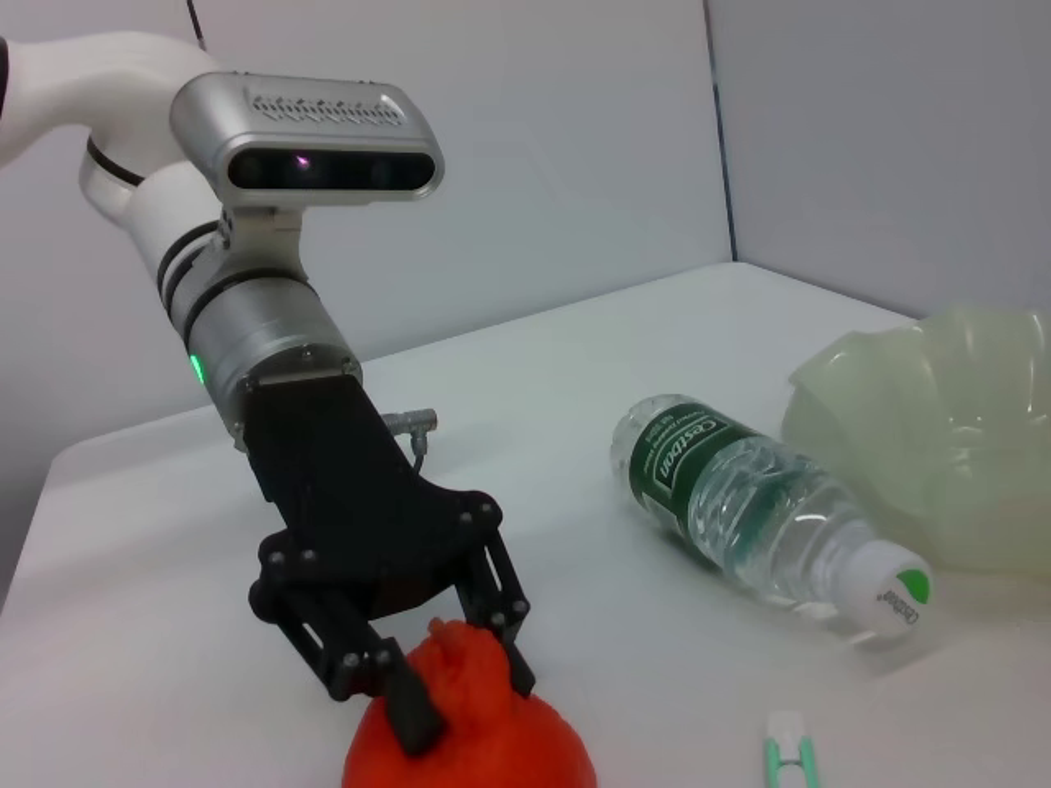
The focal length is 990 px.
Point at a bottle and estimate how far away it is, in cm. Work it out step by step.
Position in the image: (749, 504)
Edge pixels: (727, 575), (815, 464)
Span in pixels = sqrt((815 - 727)^2 + (575 - 464)^2) = 142 px
Real span: about 5.9 cm
Depth = focal length * real span / span in pixels = 990 * 5.9 / 142 = 41.1 cm
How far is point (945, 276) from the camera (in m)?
0.646
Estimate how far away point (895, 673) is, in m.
0.364
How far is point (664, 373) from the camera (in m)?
0.680
